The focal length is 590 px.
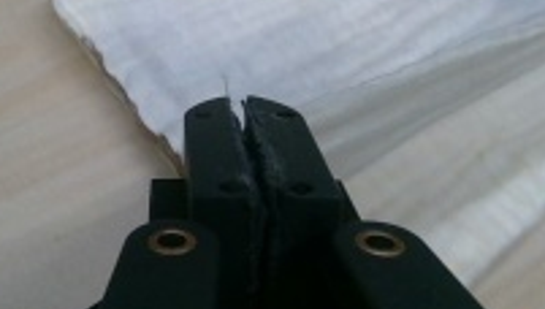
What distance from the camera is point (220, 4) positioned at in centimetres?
19.2

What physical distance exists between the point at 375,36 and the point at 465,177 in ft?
0.171

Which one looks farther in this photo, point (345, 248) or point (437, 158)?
point (437, 158)

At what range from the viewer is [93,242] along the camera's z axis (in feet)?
0.491

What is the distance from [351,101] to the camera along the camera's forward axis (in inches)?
6.96

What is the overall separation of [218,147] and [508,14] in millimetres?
149

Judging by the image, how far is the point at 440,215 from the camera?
167 mm

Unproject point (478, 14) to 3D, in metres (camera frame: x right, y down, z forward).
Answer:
(0.067, -0.047, 0.204)

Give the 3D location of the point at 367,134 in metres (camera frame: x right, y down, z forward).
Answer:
(0.026, -0.006, 0.174)

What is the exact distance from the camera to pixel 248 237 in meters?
0.081

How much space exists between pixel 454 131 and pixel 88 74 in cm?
11.1

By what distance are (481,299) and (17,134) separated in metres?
0.131

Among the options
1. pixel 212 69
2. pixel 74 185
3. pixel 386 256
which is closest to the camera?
pixel 386 256

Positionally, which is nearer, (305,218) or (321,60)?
(305,218)

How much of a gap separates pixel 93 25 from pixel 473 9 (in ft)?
0.412

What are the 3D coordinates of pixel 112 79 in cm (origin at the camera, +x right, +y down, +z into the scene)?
(-4.8, -2.2, 17.2)

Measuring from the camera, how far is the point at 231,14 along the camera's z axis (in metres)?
0.191

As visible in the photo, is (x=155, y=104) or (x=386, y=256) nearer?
(x=386, y=256)

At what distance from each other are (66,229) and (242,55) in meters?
0.075

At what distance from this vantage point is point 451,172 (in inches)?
6.85

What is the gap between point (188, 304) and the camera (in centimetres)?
6.3

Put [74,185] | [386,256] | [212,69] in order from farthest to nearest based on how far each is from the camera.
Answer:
1. [212,69]
2. [74,185]
3. [386,256]

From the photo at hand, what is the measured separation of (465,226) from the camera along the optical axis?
16.6 cm
